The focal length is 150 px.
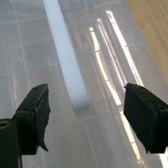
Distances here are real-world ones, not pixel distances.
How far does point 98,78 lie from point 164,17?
0.262 metres

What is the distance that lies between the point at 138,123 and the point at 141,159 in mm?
261

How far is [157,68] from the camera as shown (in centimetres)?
37.2

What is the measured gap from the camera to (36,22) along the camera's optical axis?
380 millimetres

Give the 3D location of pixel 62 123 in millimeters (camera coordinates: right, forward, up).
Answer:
(-44, 306, -80)

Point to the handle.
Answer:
[65,52]

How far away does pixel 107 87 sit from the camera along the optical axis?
34.2 centimetres

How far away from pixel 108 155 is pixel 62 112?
12.1 cm

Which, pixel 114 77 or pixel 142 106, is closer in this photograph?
pixel 142 106

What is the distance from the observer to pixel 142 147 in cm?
30.9

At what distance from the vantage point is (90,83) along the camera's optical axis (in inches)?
13.39

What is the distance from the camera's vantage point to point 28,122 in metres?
0.068

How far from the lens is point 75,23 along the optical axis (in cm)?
39.0

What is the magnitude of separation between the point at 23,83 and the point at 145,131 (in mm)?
296

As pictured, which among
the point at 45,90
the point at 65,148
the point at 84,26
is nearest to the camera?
the point at 45,90

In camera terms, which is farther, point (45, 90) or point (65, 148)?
point (65, 148)

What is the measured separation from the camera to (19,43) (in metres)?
0.356

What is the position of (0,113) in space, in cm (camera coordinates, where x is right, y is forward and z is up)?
(-16.9, 29.9, -5.9)
